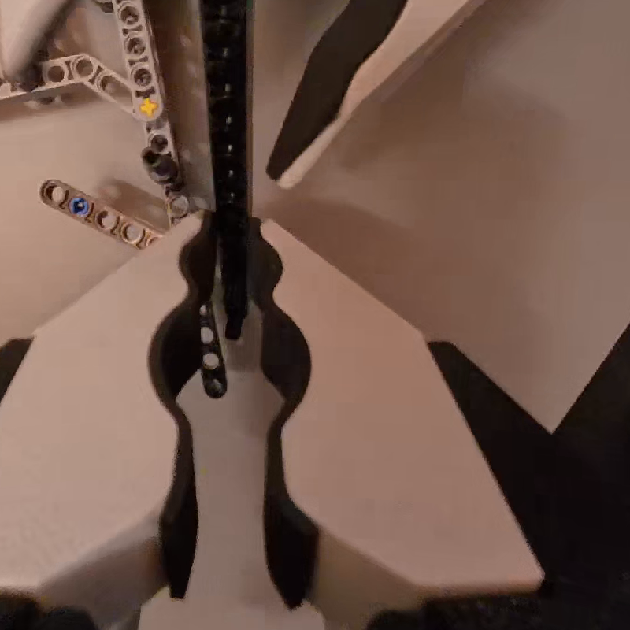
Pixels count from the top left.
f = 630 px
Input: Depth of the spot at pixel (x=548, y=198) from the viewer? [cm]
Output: It's roughly 22.7 cm from the lens.
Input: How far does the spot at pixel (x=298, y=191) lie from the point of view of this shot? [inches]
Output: 8.4 in, roughly.
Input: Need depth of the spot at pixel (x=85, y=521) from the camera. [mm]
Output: About 68 mm from the camera.
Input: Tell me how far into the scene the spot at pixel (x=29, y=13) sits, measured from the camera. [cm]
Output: Close to 8.6 cm.
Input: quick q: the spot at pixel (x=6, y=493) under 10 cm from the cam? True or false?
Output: True
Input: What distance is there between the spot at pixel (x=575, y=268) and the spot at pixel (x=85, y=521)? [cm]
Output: 20.6 cm or so.
